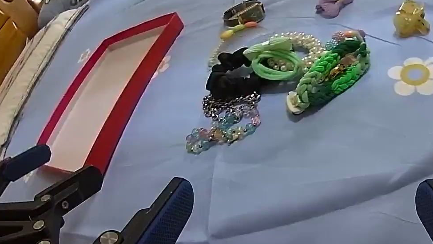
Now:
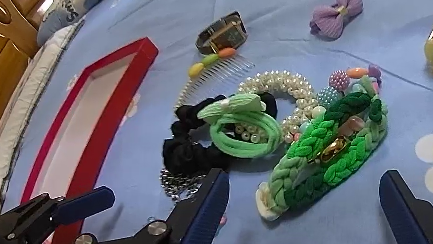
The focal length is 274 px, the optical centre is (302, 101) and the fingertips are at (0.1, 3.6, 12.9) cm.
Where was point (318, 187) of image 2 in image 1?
[327, 93]
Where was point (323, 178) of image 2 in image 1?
[331, 87]
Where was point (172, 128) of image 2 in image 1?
[213, 70]
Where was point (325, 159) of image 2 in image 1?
[332, 77]
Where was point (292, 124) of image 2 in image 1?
[308, 61]
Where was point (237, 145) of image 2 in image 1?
[271, 72]
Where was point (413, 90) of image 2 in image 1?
[386, 44]
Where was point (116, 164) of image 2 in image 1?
[150, 106]
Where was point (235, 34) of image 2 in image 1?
[257, 13]
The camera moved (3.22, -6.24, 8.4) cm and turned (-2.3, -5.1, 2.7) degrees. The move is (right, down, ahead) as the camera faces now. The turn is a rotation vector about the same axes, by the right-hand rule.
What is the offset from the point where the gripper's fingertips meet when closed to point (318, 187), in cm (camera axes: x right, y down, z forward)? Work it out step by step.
Match in image 1: (327, 93)
Lens distortion: small
Without the rotation = (327, 93) rotated by (2.3, 5.1, -2.7) degrees = (351, 80)
Parallax in y = 80 − 187 = -107 px
Pixels from centre = 80 − 101 = -21 px
Depth = (focal length × move down − pixels from centre × move ahead) / parallax = (274 × (-6.24) − (-21) × 8.4) / (-107) = (-1709.76 − (-176.4)) / (-107) = -1533.36 / (-107) = 14.3 cm
Right of the camera = (x − centre x) × depth / focal length = (318 − 302) × 14.3 / 274 = 0.8 cm
Down from the camera = (y − centre y) × depth / focal length = (187 − 101) × 14.3 / 274 = 4.5 cm
Offset = (right, down, depth) − fingertips = (0.8, 4.5, 14.3) − (0.1, 3.6, 12.9) = (0.7, 0.9, 1.4) cm
Between the fingers? maybe
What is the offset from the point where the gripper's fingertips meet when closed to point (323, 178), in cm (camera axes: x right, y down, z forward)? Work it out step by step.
Match in image 1: (331, 87)
Lens distortion: small
Without the rotation = (331, 87) rotated by (2.3, 5.1, -2.7) degrees = (355, 74)
Parallax in y = 74 − 178 = -104 px
Pixels from centre = 74 − 101 = -27 px
Depth = (focal length × move down − pixels from centre × move ahead) / parallax = (274 × (-6.24) − (-27) × 8.4) / (-104) = (-1709.76 − (-226.8)) / (-104) = -1482.96 / (-104) = 14.3 cm
Right of the camera = (x − centre x) × depth / focal length = (323 − 302) × 14.3 / 274 = 1.1 cm
Down from the camera = (y − centre y) × depth / focal length = (178 − 101) × 14.3 / 274 = 4.0 cm
Offset = (right, down, depth) − fingertips = (1.1, 4.0, 14.3) − (0.1, 3.6, 12.9) = (1.0, 0.4, 1.4) cm
Between the fingers? maybe
